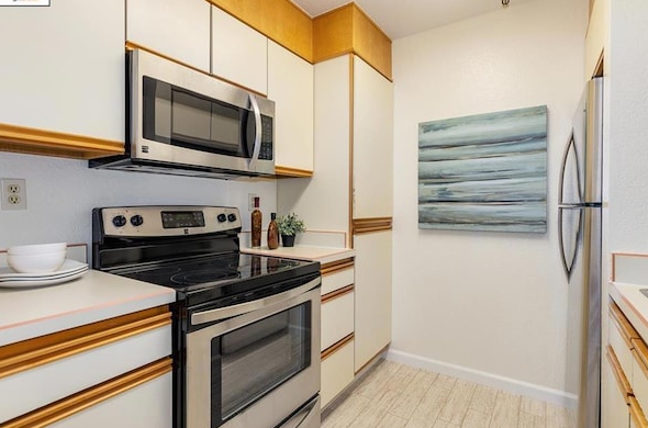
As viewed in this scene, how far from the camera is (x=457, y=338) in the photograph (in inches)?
95.2

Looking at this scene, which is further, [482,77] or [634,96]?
[482,77]

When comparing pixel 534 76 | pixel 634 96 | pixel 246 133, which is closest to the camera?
pixel 634 96

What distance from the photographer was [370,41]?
7.59 ft

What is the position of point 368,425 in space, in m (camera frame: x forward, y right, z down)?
(1.90, 0.24, 1.15)

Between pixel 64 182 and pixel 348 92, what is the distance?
1553 millimetres

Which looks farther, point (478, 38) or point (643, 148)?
point (478, 38)

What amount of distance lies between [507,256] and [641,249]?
946 millimetres

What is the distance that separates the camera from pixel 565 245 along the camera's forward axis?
80.7 inches

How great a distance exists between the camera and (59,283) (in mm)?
1160

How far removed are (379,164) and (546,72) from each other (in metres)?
1.13

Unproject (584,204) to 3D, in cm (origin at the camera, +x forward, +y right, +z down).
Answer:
(157, 117, -4)

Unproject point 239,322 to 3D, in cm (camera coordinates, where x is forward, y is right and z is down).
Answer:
(129, -32, 40)

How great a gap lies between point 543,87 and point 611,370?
160 cm

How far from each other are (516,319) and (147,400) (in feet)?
6.95

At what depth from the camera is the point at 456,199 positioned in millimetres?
2363

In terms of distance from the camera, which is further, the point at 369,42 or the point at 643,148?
the point at 369,42

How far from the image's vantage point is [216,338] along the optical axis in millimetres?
1209

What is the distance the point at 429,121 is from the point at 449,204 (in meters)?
0.61

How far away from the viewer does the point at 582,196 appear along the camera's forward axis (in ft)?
5.48

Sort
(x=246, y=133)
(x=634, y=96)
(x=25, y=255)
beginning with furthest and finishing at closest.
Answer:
(x=246, y=133) > (x=634, y=96) > (x=25, y=255)

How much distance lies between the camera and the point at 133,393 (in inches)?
40.4

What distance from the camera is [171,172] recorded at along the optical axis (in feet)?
5.56
